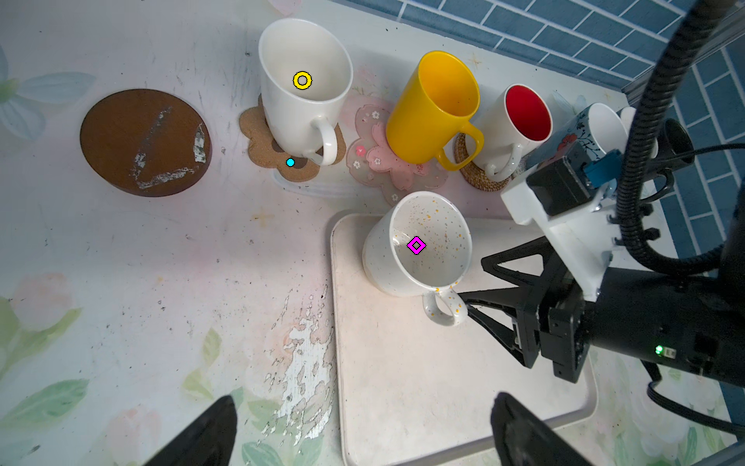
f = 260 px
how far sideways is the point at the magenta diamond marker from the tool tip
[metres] Right 0.066 m
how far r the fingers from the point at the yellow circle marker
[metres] About 0.297 m
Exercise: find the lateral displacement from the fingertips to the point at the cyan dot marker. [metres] Left 0.089 m
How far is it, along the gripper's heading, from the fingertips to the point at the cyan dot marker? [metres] About 0.256 m
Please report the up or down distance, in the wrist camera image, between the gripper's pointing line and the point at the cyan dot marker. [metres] Up 0.031 m
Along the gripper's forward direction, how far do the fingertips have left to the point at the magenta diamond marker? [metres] About 0.235 m
